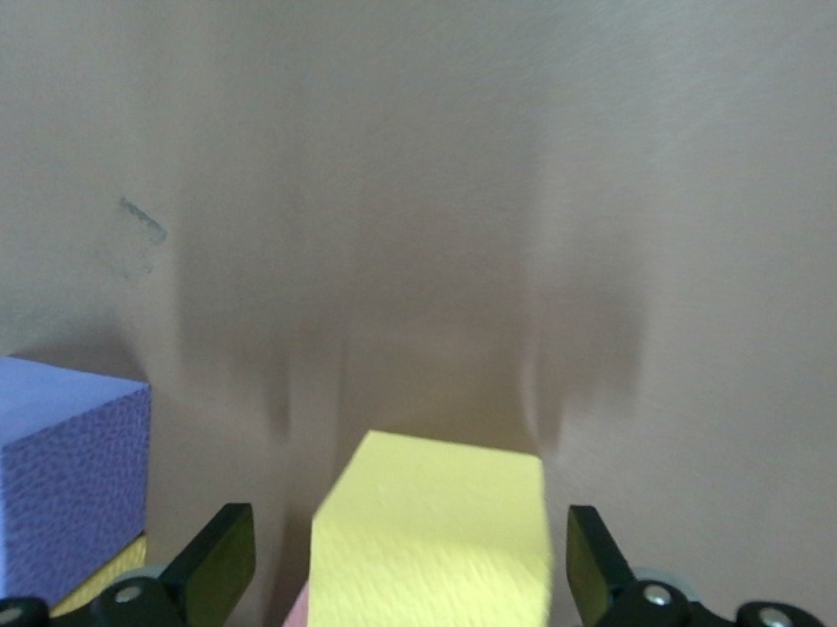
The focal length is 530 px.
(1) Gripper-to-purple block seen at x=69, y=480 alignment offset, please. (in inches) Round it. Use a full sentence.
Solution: Centering the claw on the purple block seen at x=69, y=480 means moving it 4 inches left and 1 inch up.
